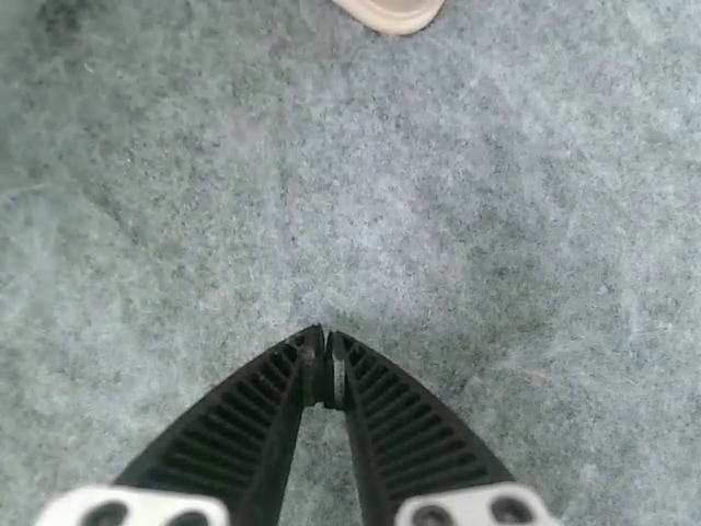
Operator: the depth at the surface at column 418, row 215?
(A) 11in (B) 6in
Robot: B
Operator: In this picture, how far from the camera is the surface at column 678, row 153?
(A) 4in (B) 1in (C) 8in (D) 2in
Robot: C
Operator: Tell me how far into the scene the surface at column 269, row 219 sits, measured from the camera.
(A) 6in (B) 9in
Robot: A
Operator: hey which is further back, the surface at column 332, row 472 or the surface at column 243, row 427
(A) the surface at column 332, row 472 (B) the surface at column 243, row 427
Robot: A
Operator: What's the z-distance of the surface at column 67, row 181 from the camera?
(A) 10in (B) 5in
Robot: B
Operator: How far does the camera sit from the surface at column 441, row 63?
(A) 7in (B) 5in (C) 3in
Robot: A
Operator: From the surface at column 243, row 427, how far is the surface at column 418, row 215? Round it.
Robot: 4in
